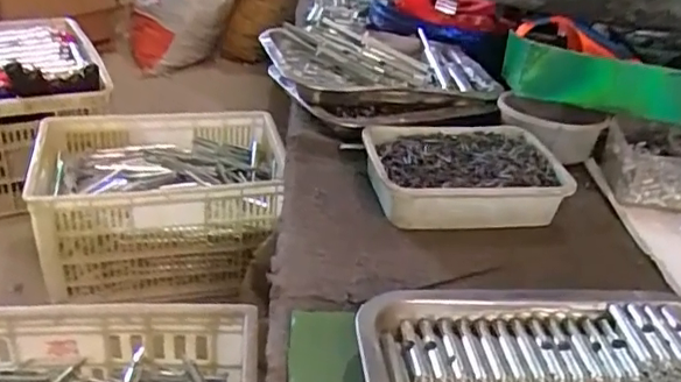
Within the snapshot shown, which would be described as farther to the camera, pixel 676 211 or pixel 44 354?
pixel 44 354

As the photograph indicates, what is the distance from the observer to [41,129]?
4.150ft

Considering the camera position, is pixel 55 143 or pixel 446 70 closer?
pixel 446 70

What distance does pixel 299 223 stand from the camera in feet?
1.815

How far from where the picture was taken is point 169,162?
130.5 cm

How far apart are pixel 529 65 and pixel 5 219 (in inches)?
43.70

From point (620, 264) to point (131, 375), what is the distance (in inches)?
23.93

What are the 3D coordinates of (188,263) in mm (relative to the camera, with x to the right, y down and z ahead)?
(-282, 135, 1211)

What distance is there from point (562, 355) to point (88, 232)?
90.5 cm

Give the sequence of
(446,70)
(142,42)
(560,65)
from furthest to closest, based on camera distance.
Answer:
1. (142,42)
2. (446,70)
3. (560,65)

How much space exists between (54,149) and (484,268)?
1024 mm

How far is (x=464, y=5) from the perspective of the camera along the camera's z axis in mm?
868

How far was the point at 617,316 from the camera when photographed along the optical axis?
1.445 feet

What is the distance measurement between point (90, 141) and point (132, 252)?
290 mm

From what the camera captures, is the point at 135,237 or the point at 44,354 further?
the point at 135,237

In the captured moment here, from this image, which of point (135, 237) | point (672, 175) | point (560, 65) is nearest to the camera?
point (672, 175)

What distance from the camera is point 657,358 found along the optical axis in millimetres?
417

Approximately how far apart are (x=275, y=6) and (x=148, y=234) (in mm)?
714

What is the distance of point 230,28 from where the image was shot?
5.820 ft

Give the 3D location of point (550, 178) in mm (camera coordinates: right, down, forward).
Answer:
(188, -11, 584)

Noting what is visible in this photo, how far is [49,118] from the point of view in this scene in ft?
4.166

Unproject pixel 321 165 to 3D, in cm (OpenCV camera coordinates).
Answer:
(-1.9, -2.4, 63.0)

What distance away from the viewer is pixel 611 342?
1.404ft
